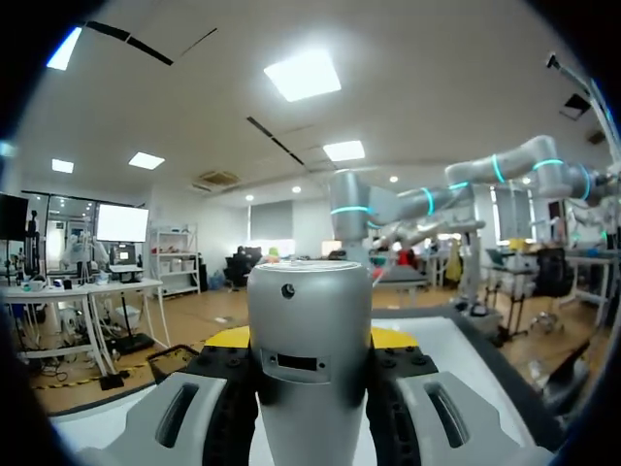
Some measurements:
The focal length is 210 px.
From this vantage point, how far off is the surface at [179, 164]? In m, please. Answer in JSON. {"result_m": 3.023}
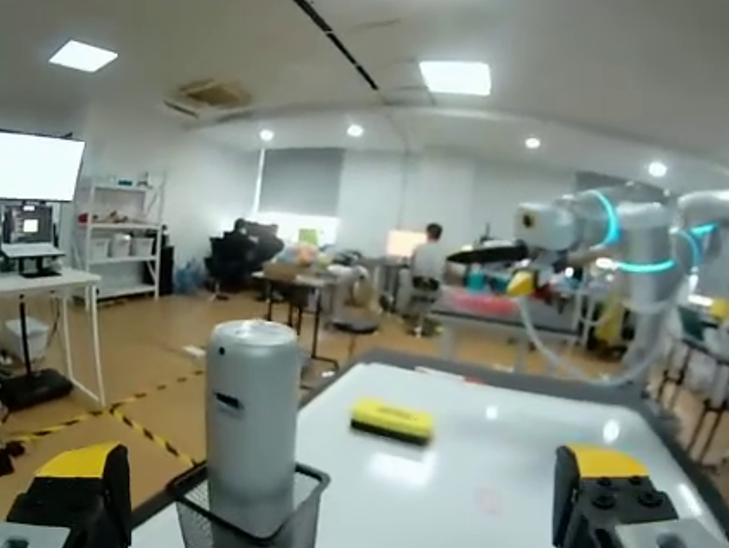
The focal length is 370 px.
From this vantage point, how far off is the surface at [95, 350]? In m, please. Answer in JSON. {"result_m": 1.477}
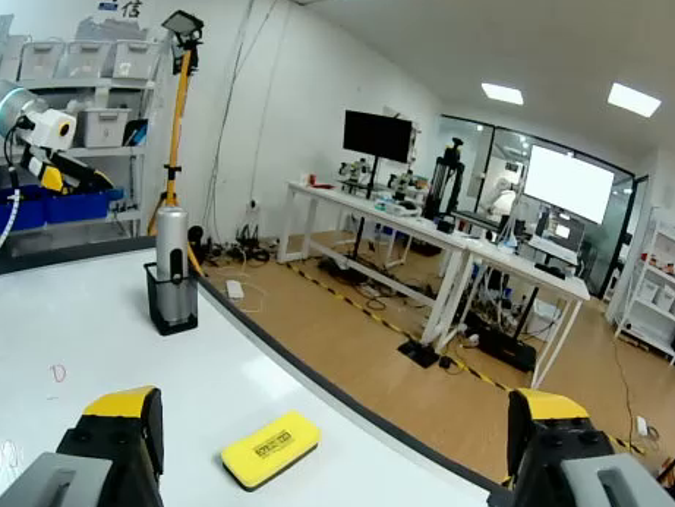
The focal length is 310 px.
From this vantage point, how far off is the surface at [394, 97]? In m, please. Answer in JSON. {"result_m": 4.167}
